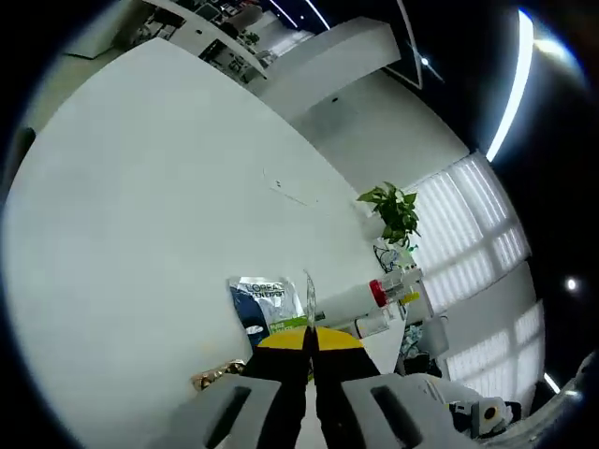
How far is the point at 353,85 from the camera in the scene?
285.3 cm

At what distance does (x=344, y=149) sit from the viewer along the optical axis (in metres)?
2.817

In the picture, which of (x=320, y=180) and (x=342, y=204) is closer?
(x=320, y=180)

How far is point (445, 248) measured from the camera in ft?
6.778

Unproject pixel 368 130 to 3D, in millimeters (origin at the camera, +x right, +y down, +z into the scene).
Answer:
(926, -1664, 2668)

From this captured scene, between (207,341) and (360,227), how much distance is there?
1007mm

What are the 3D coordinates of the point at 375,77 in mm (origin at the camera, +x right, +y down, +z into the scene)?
(1274, -3050, 2687)

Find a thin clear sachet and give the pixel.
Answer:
[309, 296]

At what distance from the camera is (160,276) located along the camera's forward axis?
0.466 feet

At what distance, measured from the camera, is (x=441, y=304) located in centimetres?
199.9

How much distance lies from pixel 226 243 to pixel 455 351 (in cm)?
296.4

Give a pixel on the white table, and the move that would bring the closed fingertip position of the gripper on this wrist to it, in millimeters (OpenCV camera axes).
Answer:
[158, 215], offset (-156, -73, 40)

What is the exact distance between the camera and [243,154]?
37.8 cm

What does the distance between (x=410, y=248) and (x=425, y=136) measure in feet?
6.689

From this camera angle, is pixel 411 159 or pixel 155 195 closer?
pixel 155 195

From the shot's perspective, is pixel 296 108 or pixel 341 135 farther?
pixel 341 135

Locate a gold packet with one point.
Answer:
(215,377)

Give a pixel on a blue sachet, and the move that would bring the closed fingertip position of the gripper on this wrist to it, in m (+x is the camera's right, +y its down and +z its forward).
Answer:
(255, 301), offset (-0.062, 0.028, 0.102)

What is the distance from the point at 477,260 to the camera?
6.006 feet

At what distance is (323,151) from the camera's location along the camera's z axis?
298.3 centimetres

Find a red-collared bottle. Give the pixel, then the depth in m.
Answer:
(377, 292), 0.228 m

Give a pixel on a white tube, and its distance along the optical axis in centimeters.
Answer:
[341,305], 24.4 centimeters

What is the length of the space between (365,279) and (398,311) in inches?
17.96
